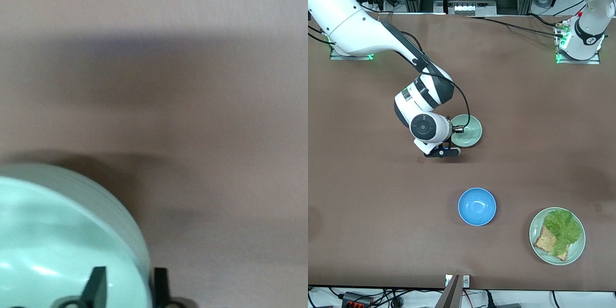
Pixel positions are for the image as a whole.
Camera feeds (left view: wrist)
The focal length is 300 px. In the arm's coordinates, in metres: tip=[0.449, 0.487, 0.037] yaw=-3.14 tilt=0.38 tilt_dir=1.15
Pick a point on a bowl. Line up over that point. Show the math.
Bowl: at (18, 245)
Where the gripper would land: (144, 237)
Offset right in the picture ≈ -0.086 m
Offset up in the picture ≈ -0.007 m
Picture right, in the arm's axes = (cos(yaw), sin(yaw)) = (cos(-3.14), sin(-3.14)) = (-1.000, -0.002)
Picture up, in the arm's axes = (-sin(yaw), cos(yaw)) = (0.002, -1.000)
Move = offset right × picture right + offset up × picture up = -0.086 × (-1.000, -0.002) + (-0.007) × (0.002, -1.000) = (0.086, 0.007) m
New position = tip + move = (0.449, 0.487) + (0.086, 0.007) = (0.535, 0.494) m
Distance to move = √(0.086² + 0.007²) = 0.086 m
Lined up before moving (within 0.02 m)? 0.086 ≥ 0.02, so no
